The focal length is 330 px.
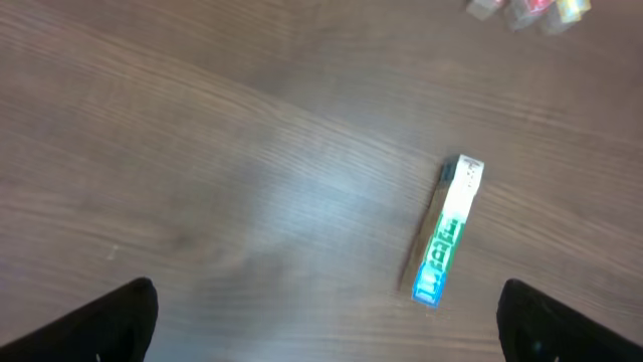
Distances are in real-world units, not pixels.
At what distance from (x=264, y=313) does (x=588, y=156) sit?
0.443 m

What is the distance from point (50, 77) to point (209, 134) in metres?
0.154

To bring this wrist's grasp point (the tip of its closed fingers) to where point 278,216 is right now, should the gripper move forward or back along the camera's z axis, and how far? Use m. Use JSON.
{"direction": "forward", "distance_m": 0.237}

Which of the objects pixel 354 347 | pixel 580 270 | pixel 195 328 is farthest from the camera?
pixel 580 270

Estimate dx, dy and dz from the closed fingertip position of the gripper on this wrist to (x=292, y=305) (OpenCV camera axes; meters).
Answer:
(-0.029, 0.089, 0.231)

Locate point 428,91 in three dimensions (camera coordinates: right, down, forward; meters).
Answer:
(0.124, -0.107, 0.382)

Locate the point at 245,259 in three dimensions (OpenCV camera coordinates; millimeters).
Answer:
(-76, 76, 322)

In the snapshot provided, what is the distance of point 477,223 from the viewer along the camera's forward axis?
376 mm

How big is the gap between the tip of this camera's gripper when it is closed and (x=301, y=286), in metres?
0.246

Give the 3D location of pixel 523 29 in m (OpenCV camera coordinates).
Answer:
(0.262, -0.199, 0.420)

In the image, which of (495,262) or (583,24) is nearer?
(495,262)

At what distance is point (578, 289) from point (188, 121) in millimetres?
490

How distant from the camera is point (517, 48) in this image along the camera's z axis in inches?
16.33

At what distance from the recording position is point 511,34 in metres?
0.415

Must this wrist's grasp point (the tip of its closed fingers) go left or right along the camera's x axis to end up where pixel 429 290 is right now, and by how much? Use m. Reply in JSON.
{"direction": "right", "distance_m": 0.107}

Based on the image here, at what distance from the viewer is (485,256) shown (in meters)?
0.373

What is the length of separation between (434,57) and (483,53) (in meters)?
0.069

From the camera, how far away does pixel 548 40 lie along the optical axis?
0.426 m

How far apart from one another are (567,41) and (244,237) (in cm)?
48.4

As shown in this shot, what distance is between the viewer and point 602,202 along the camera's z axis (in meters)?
0.414

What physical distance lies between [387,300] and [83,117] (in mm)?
352

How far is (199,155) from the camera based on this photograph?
32.4cm

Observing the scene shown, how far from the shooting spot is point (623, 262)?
16.15 inches

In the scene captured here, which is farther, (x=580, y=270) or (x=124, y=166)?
(x=580, y=270)

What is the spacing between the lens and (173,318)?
11.95 inches

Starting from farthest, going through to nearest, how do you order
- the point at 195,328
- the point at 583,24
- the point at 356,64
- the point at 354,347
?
1. the point at 583,24
2. the point at 356,64
3. the point at 354,347
4. the point at 195,328

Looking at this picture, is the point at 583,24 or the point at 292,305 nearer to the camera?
the point at 292,305
